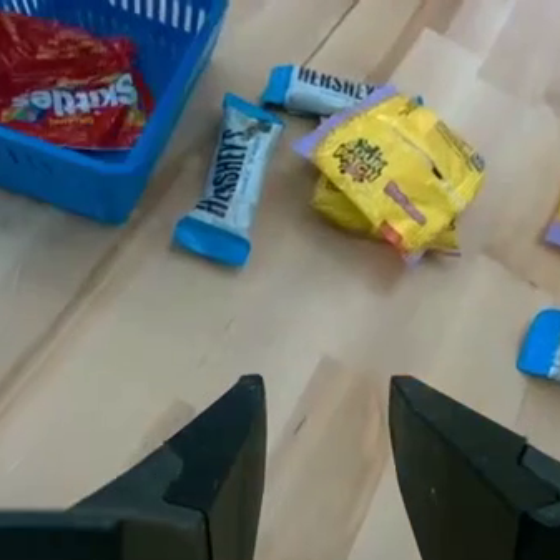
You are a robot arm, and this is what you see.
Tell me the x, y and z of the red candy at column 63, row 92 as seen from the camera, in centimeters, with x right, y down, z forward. [-9.9, -9.7, 24.5]
